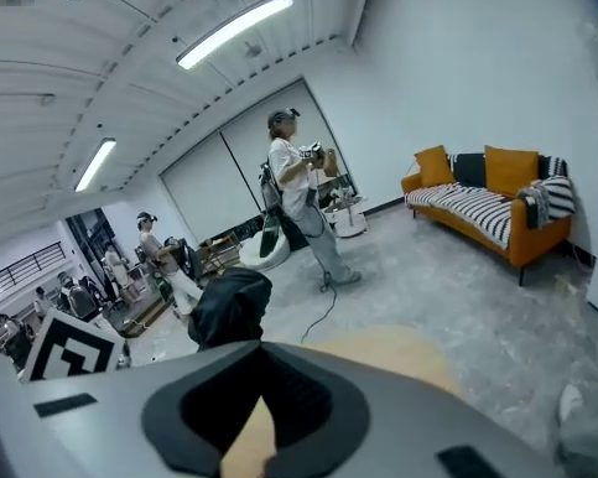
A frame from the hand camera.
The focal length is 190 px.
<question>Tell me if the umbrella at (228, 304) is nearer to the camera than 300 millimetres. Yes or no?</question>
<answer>Yes.</answer>
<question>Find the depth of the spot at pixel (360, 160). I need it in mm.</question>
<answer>About 2863 millimetres.</answer>
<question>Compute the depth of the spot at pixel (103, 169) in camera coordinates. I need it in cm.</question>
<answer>About 205.8 centimetres.</answer>
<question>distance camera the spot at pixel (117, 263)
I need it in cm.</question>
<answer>About 288.3 centimetres.</answer>
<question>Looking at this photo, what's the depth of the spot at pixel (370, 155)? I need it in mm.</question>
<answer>About 2807 millimetres.</answer>
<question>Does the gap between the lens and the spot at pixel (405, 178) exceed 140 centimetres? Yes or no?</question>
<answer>Yes.</answer>
